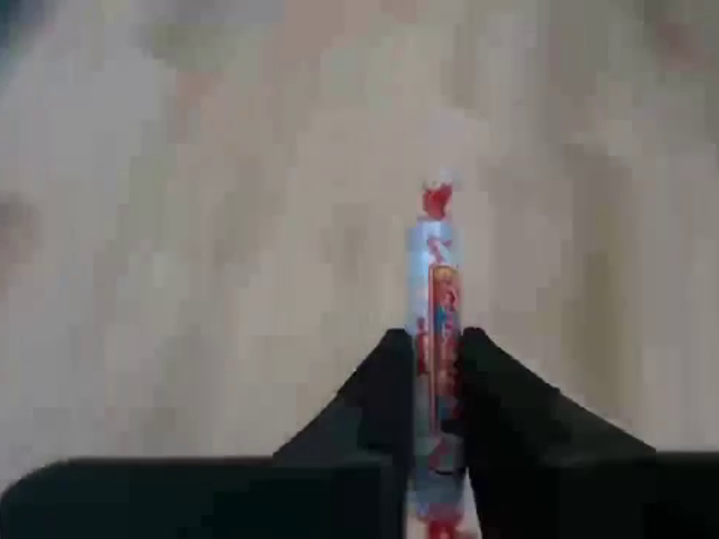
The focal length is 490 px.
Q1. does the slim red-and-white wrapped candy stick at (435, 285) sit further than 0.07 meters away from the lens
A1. yes

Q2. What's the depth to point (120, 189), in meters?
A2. approximately 0.216 meters

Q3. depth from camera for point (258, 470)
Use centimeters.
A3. approximately 3.5 centimeters

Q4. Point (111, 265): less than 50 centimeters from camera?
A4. yes

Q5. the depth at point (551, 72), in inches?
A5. approximately 10.6 inches

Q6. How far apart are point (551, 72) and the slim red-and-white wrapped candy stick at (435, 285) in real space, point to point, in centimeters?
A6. approximately 22.6 centimeters

